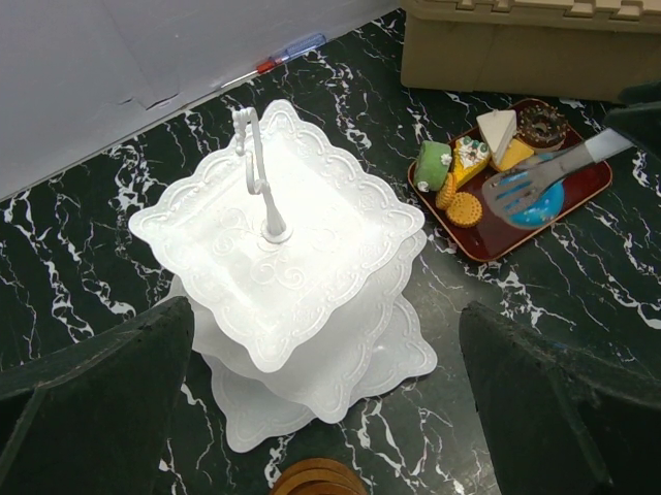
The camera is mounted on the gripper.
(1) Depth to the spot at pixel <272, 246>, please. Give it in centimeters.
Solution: roughly 29.9 cm
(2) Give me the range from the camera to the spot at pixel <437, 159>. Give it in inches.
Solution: roughly 21.6 in
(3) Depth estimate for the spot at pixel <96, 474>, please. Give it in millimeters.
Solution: roughly 89 mm
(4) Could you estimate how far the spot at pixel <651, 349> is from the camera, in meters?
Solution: roughly 0.517 m
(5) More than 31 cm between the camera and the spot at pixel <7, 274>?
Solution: yes
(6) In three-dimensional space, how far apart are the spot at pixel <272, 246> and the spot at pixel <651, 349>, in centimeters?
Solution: roughly 48.4 cm
